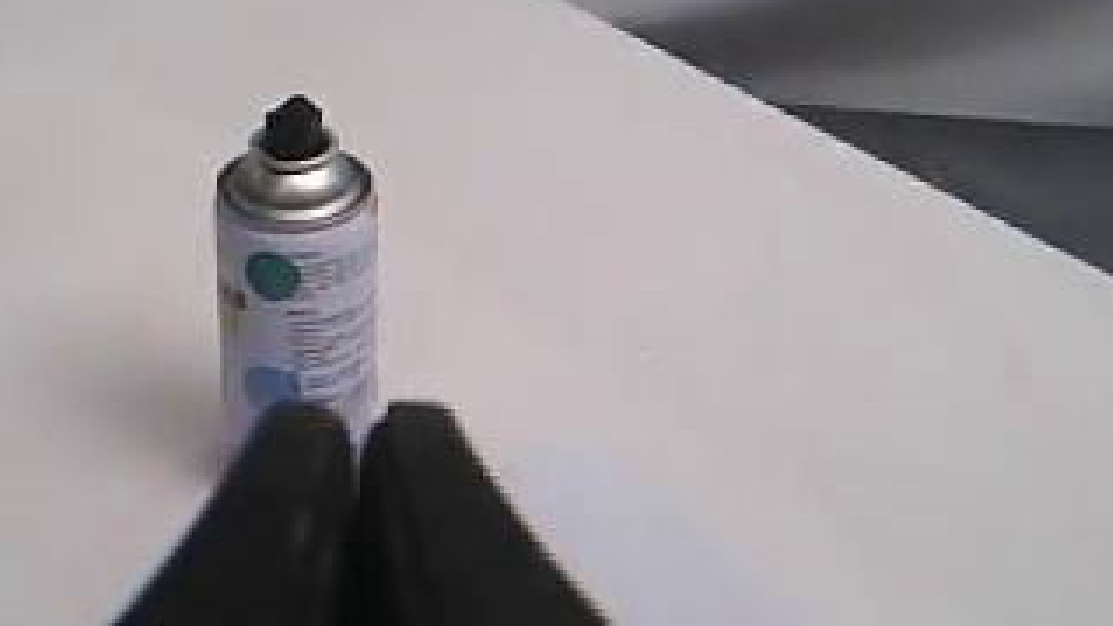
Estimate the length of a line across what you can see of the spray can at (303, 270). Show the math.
Real size ≈ 5.6 cm
Edges: (217, 274), (375, 267)
Apparent size = √((375 - 217)² + (274 - 267)²) = 158 px
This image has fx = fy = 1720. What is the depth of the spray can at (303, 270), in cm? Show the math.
Depth = focal length × real size / apparent size = 1720 × 5.6 / 158 = 61.0 cm
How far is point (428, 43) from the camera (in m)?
0.98
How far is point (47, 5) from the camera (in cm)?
102.6
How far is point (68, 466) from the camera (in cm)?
67.0
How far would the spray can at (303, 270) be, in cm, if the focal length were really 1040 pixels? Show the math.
Depth = focal length × real size / apparent size = 1040 × 5.6 / 158 = 36.9 cm
